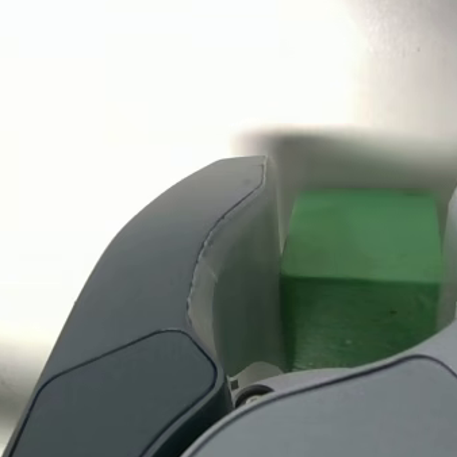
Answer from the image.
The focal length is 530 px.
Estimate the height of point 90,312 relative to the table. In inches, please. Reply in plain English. It's 3.5 inches up.
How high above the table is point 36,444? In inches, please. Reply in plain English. It's 4.3 inches up.
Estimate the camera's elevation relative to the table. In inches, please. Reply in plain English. It's 5.5 inches up.
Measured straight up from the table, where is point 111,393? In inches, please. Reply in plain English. It's 4.0 inches up.
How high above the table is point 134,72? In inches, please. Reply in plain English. It's 0.0 inches up.
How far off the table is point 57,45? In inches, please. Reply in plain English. Its height is 0.0 inches.
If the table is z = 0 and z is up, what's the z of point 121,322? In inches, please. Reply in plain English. It's 3.5 inches up.
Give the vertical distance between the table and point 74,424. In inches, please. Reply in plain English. Its height is 4.2 inches.
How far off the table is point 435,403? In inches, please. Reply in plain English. It's 3.9 inches up.
